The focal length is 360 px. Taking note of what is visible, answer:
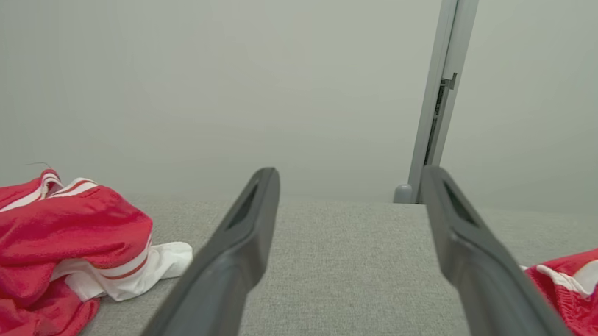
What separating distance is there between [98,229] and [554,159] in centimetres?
86.8

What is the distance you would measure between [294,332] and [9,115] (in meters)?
0.778

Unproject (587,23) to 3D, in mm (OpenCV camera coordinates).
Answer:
(584, -295, 630)

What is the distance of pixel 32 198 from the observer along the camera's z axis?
1.091 feet

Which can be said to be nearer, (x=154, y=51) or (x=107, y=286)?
(x=107, y=286)

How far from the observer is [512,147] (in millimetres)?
745

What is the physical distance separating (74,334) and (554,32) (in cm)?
85.5

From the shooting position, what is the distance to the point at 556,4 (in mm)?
621

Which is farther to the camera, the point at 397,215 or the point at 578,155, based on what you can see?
the point at 578,155

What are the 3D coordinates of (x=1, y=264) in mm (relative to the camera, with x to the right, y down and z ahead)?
(-188, 61, 257)

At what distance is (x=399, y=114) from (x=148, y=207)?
50.4 centimetres

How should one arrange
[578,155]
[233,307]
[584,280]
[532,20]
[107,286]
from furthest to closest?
1. [578,155]
2. [532,20]
3. [107,286]
4. [584,280]
5. [233,307]

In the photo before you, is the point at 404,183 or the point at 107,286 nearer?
the point at 107,286

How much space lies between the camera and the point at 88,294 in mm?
288

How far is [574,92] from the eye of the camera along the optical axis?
68.5 centimetres

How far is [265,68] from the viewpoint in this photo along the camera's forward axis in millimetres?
709

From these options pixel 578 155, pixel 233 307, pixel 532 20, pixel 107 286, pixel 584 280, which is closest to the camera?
pixel 233 307

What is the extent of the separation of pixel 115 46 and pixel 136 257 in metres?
0.554

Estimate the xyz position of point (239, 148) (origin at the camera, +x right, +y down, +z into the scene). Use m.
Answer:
(-0.119, -0.042, 0.777)

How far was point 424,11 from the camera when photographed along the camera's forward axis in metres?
0.650

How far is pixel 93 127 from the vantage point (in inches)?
30.39

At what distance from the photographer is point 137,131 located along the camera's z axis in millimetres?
773

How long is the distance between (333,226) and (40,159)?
68.7 centimetres
